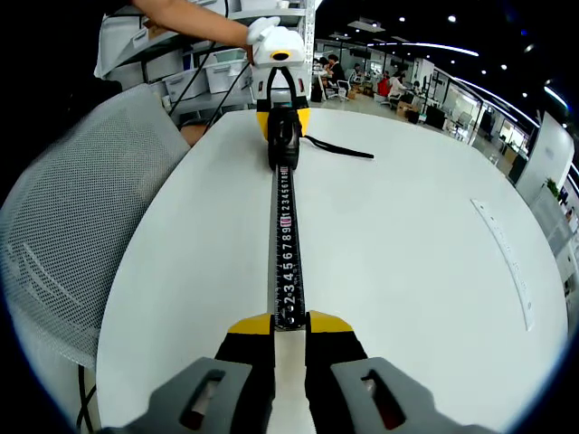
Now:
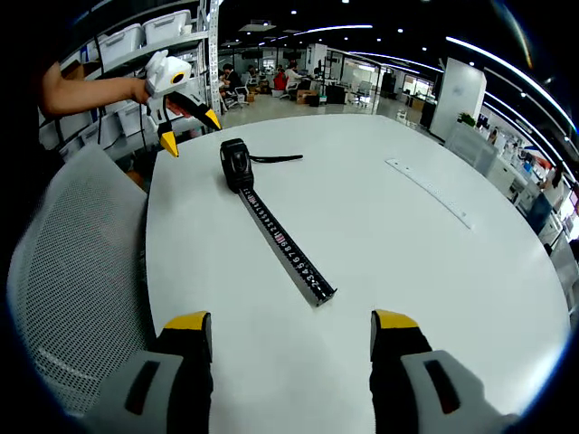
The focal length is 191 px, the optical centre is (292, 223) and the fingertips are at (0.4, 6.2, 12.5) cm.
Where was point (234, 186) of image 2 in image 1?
[273, 161]
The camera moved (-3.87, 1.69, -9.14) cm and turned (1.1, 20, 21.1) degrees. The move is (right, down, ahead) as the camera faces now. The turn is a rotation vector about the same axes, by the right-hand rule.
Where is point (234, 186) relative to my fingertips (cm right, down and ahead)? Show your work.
Same point in image 1: (273, 161)
Lens distortion: small
Corrected for the turn = (273, 161) rotated by (-1.1, -20, -21.1) degrees = (178, 183)
Disparity in x = 178 − 234 = -56 px
Pixels from centre = 178 − 292 = -114 px
Depth = (focal length × move right − pixels from centre × move ahead) / disparity = (191 × (-3.87) − (-114) × (-9.14)) / (-56) = (-739.17 − 1041.96) / (-56) = -1781.13 / (-56) = 31.8 cm
Right of the camera ≈ -10.1 cm
Down from the camera ≈ -6.4 cm
Offset = (right, down, depth) − fingertips = (-10.1, -6.4, 31.8) − (0.4, 6.2, 12.5) = (-10.5, -12.6, 19.3) cm
Would closing now pinch that exact spot? no
